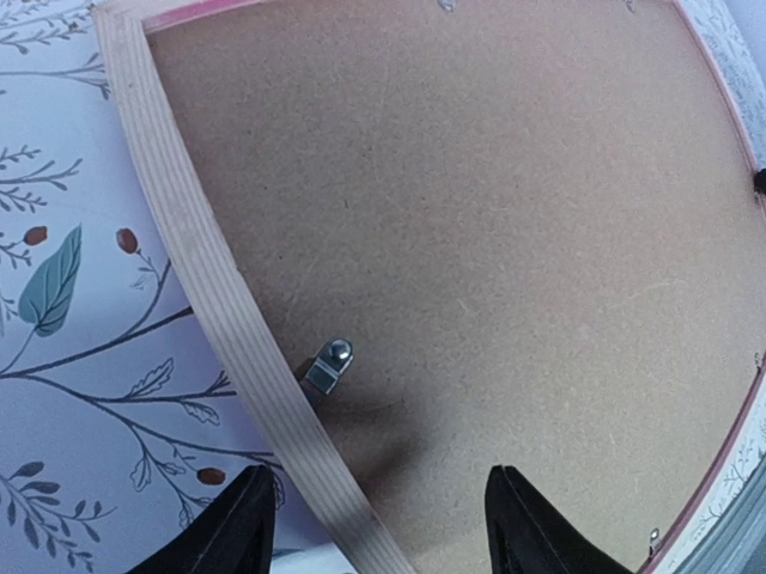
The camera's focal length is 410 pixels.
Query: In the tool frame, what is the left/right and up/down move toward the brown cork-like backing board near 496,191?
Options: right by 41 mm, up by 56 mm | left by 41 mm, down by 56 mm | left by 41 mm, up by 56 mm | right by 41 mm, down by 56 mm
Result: right by 41 mm, up by 56 mm
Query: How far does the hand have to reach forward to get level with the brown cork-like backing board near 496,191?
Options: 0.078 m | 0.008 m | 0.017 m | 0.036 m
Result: 0.078 m
